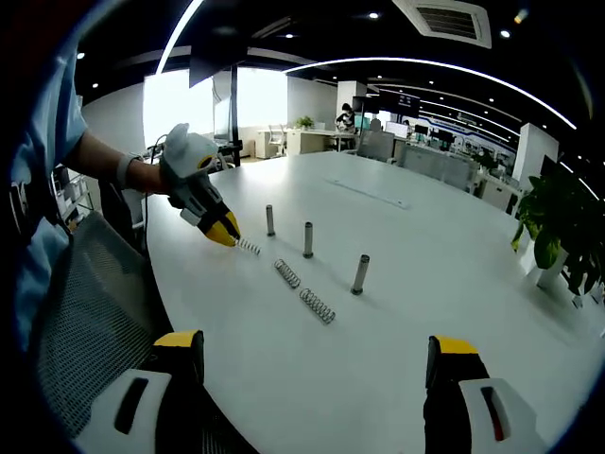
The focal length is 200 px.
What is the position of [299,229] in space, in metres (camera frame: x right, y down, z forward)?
(-0.024, -0.026, 0.399)

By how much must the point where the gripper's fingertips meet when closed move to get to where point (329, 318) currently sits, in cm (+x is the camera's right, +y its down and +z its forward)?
(1.7, 2.6, 9.7)

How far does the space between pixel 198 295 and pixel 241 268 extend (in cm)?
8.1

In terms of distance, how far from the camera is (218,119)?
947 mm

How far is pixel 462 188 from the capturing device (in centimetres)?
84.3

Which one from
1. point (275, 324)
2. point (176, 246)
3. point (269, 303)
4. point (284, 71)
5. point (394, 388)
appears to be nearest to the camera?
point (394, 388)

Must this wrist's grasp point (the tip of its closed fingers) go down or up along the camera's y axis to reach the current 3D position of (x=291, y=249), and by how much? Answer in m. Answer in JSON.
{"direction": "up", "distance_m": 0.050}

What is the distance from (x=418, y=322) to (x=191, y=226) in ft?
1.527

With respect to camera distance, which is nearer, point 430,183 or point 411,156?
point 430,183

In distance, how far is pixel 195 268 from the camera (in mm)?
286

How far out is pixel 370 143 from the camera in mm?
2376

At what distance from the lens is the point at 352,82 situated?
3893 millimetres

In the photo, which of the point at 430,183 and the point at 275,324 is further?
the point at 430,183

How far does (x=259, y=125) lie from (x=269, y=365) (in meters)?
5.082

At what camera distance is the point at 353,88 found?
3.961 meters

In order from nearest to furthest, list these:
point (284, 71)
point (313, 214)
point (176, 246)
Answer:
point (176, 246) → point (313, 214) → point (284, 71)

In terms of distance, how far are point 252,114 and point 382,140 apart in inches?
129.71

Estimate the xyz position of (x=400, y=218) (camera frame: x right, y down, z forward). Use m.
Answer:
(0.220, -0.058, 0.463)

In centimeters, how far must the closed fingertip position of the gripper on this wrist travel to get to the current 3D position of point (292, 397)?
9.0

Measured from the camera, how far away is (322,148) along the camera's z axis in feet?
13.312

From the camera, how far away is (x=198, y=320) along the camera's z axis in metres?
0.210

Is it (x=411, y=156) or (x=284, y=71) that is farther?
(x=284, y=71)

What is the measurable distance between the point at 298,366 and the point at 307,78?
6064 mm

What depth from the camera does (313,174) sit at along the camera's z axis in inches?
29.24

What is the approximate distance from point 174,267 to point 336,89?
661.6 cm

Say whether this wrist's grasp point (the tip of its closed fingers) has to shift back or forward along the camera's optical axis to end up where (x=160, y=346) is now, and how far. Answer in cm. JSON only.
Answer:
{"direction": "back", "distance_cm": 5.6}

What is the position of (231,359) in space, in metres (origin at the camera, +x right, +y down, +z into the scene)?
(-0.085, 0.124, 0.175)
